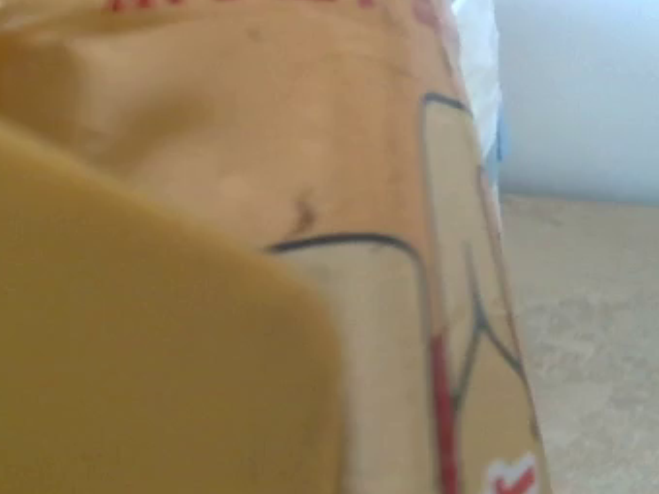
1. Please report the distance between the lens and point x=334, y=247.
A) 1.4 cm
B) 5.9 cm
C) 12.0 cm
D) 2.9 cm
B
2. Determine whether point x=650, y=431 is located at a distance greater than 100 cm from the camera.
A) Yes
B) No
B
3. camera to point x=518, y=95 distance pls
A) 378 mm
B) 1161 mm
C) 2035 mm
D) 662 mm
D
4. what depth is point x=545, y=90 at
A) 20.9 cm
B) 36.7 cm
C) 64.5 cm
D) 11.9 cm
C
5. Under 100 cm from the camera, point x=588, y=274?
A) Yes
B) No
A
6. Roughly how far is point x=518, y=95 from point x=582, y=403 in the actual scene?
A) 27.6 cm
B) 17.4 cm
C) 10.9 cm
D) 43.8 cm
A
